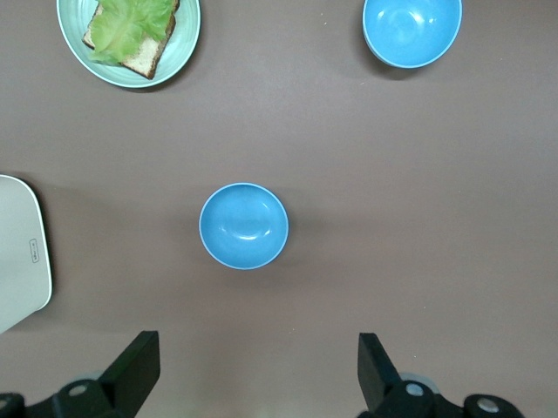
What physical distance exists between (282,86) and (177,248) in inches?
12.29

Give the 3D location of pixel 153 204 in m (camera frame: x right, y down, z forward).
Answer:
(-0.210, -0.014, 0.550)

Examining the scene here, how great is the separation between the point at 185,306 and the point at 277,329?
6.61 inches

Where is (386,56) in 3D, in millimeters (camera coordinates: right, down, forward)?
(152, -227, 487)

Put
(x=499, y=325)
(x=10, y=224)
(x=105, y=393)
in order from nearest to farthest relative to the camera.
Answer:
1. (x=105, y=393)
2. (x=10, y=224)
3. (x=499, y=325)

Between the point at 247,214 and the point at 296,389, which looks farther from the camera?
the point at 296,389

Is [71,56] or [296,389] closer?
[71,56]

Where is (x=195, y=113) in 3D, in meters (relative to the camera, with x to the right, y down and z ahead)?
(-0.133, -0.153, 0.521)

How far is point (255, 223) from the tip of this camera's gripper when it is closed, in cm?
38.9

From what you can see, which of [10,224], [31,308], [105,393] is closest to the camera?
[105,393]

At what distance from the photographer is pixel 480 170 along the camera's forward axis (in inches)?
21.41

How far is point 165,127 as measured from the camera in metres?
0.52

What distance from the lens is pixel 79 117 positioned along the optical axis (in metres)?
0.52

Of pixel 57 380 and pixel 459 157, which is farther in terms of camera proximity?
pixel 57 380

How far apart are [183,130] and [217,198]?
0.12m

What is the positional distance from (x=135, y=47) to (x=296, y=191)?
31.7cm

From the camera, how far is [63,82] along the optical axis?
50.8 centimetres

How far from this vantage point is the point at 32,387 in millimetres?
621

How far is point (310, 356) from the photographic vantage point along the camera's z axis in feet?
2.01

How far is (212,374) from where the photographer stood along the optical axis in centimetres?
62.0

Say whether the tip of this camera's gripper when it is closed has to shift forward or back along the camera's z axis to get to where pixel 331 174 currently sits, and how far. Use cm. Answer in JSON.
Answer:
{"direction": "forward", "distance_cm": 37.9}

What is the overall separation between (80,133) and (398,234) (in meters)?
0.54

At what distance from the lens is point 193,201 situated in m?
0.55

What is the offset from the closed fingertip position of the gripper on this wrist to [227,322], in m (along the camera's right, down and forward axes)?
(-0.085, 0.132, 0.433)

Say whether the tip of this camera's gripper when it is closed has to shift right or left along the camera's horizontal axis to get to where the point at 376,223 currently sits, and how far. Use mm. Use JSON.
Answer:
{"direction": "right", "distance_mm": 167}

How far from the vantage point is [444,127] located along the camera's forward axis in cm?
52.9

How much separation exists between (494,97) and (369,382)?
0.55 meters
